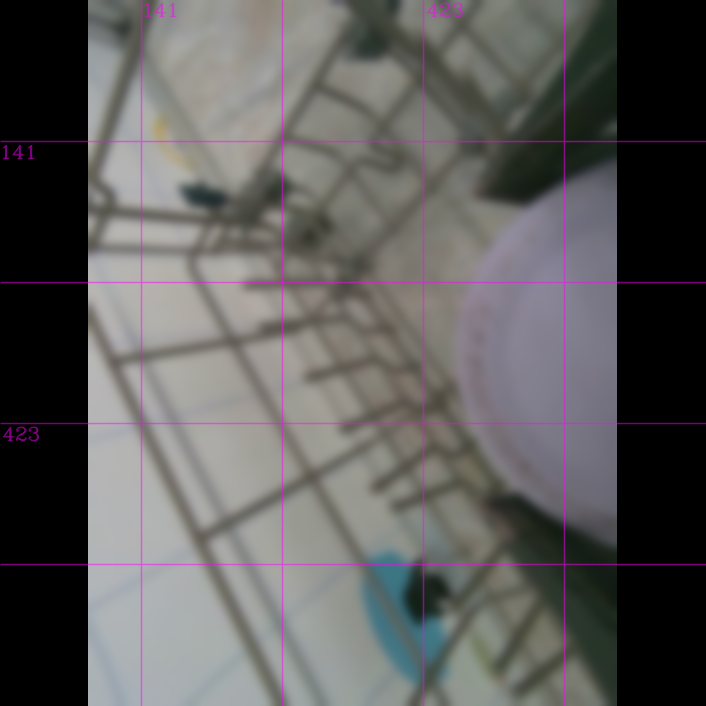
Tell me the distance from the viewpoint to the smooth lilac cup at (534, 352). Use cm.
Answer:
about 6.8 centimetres
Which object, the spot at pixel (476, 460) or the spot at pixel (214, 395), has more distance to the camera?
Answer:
the spot at pixel (214, 395)
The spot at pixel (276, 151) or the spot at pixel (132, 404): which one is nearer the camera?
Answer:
the spot at pixel (132, 404)
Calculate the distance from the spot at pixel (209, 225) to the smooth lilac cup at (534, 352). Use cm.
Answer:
about 21.2 centimetres
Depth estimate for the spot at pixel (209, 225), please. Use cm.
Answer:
about 23.7 centimetres
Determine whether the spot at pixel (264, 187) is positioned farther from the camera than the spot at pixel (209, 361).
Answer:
no
